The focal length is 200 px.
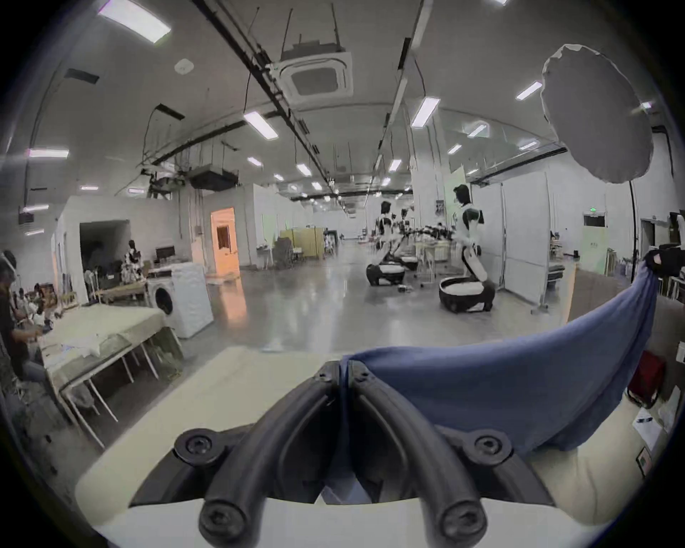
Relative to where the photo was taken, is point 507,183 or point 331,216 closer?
point 507,183

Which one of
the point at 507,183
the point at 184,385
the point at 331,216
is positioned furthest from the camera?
the point at 331,216

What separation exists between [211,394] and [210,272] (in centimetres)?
749.4

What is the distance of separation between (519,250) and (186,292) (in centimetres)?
446.4

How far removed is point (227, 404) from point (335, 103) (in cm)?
695.5

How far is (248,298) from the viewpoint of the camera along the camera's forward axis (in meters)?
3.536

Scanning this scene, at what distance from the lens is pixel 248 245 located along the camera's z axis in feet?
21.141

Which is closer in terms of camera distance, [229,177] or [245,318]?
[245,318]

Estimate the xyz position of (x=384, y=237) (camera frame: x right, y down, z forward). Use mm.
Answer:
(749, -680, 3561)

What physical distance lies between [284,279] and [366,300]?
2600 millimetres

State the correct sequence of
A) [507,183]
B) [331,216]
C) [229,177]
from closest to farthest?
[507,183]
[229,177]
[331,216]

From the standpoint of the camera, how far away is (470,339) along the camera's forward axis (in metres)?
1.618

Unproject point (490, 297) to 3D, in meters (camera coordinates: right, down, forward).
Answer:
(1.799, 0.279, 2.037)

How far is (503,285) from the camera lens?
8.784 feet

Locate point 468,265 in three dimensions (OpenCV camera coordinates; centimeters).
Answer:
(156.5, -11.0, 221.4)

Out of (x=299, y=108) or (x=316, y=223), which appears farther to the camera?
(x=316, y=223)

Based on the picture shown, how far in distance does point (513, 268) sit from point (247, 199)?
7.359m

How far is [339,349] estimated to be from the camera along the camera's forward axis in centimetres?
178.4

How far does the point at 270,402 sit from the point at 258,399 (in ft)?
0.166

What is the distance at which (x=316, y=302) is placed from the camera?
10.392 ft

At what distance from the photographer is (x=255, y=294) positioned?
3821 millimetres

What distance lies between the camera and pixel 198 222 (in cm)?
607.5

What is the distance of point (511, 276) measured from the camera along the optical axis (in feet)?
8.112
